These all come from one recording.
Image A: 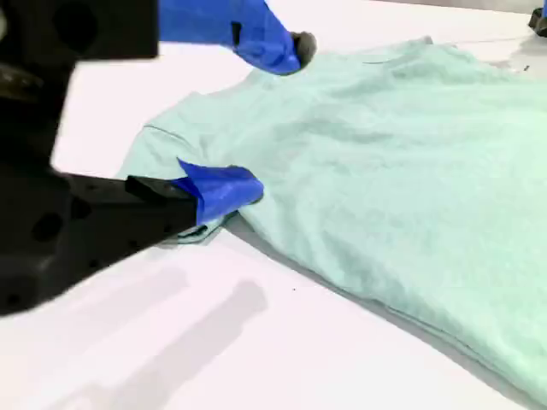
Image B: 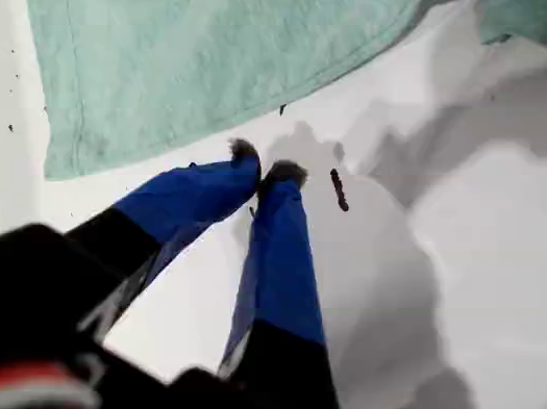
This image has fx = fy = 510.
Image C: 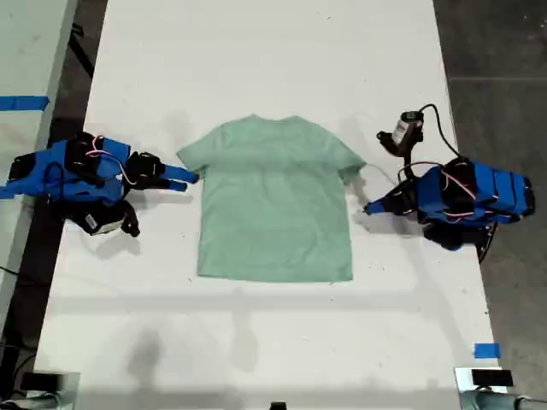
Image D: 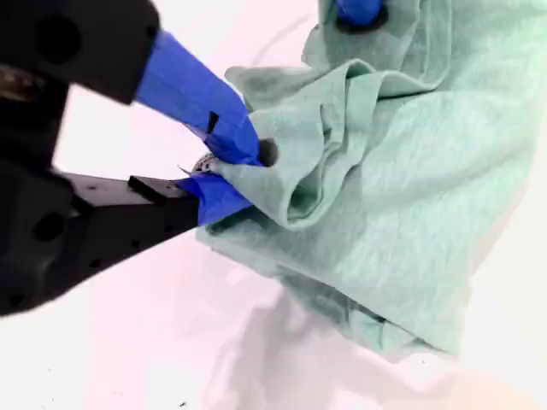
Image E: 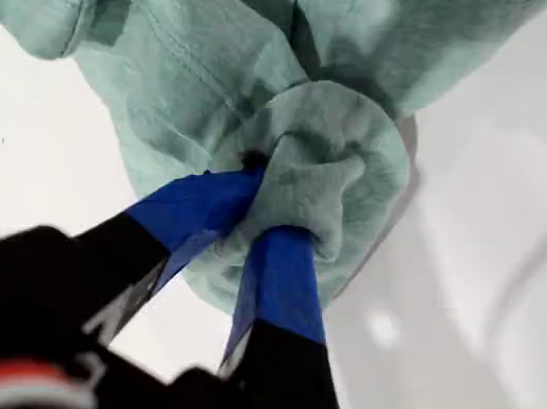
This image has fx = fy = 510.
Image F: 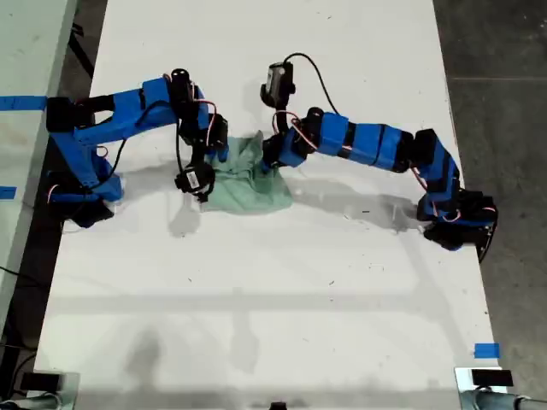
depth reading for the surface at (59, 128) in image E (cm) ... 29.3
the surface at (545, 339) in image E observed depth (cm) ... 20.2
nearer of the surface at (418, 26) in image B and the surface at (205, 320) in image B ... surface at (418, 26) in image B
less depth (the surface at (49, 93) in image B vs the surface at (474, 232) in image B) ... surface at (474, 232) in image B
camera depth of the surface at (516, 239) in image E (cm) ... 19.8
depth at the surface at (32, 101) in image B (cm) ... 26.8
